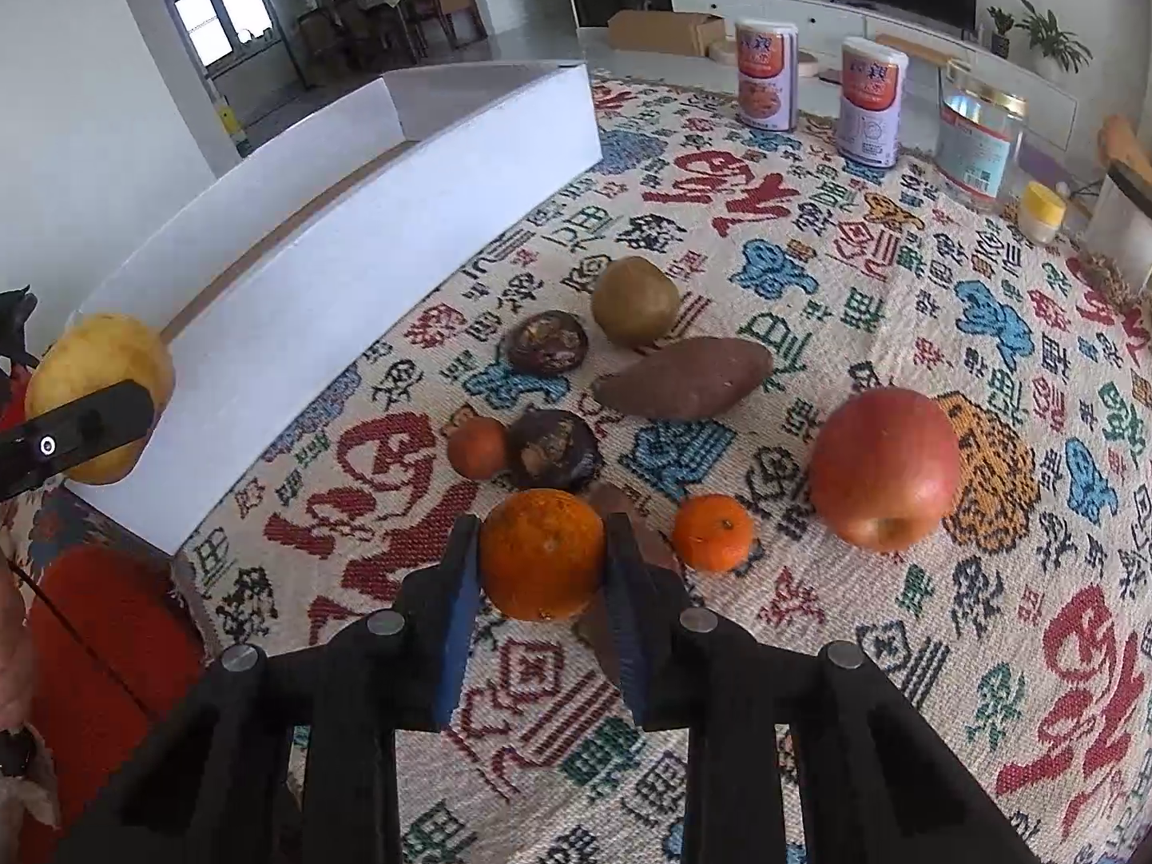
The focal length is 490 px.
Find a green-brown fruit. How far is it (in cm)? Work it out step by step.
Location: (635, 301)
Edge pixels: (597, 278), (671, 332)
Span in the image = sqrt((671 - 597)^2 + (332 - 278)^2) = 92 px
Actual span: about 4.8 cm
Distance = focal length * actual span / span in the image = 490 * 4.8 / 92 = 25.6 cm
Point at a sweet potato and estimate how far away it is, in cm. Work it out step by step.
Location: (683, 377)
Edge pixels: (676, 341), (691, 421)
Span in the image = sqrt((691 - 676)^2 + (421 - 341)^2) = 81 px
Actual span: about 3.8 cm
Distance = focal length * actual span / span in the image = 490 * 3.8 / 81 = 23.0 cm
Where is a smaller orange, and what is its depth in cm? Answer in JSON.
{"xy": [715, 533], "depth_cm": 17.8}
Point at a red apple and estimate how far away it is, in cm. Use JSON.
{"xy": [883, 465], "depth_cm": 14.2}
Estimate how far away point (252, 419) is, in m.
0.272
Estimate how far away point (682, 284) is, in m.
0.297
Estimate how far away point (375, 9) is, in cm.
309.3
